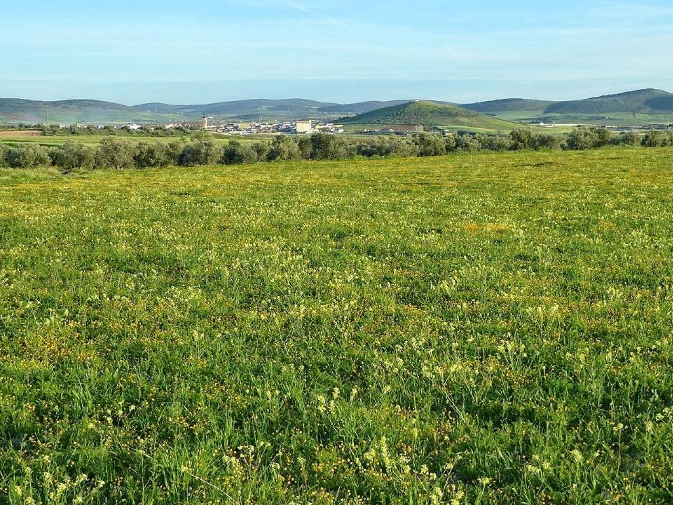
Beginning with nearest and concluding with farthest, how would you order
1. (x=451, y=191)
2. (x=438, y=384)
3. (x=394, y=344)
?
(x=438, y=384) < (x=394, y=344) < (x=451, y=191)

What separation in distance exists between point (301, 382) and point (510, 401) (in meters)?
2.72

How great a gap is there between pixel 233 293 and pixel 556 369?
21.9 feet

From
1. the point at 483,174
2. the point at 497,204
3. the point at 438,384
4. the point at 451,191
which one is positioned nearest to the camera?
the point at 438,384

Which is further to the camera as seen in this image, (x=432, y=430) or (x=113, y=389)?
(x=113, y=389)

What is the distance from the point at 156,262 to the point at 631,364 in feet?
37.7

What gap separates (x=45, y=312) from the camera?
10.6 metres

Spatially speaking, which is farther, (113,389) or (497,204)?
(497,204)

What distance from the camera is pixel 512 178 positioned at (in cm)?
3972

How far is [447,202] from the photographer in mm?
26661

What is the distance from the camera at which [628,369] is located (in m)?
7.38

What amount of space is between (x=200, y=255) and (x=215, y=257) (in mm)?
506

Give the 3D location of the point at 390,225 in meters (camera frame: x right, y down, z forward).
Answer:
(1.98, -0.97, 19.98)

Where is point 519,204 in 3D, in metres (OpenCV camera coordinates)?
(8.66, -2.27, 25.48)

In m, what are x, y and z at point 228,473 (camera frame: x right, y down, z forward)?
(-1.07, 2.21, 5.57)

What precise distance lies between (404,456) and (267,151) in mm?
77447

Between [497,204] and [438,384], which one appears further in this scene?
[497,204]

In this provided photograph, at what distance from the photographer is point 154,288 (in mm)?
12086

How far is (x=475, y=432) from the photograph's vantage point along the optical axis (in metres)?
6.15

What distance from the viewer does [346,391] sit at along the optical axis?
7343 mm

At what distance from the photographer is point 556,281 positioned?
12.0 meters

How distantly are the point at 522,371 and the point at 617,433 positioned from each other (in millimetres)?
1720

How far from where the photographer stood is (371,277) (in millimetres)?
12709
